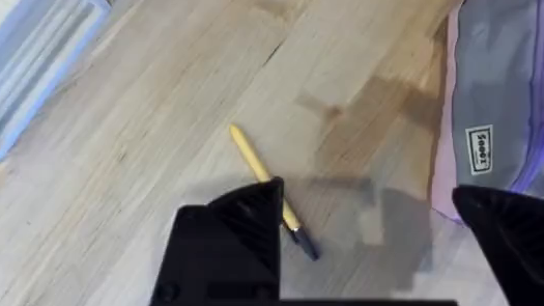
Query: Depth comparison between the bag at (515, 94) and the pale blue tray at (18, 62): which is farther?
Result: pale blue tray
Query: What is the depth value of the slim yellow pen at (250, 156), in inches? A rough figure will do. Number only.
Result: 14
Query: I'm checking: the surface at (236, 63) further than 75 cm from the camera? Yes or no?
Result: No
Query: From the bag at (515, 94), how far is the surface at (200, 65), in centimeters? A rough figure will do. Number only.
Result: 27
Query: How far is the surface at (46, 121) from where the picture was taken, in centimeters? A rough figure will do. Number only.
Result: 36
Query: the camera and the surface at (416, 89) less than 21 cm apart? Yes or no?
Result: No
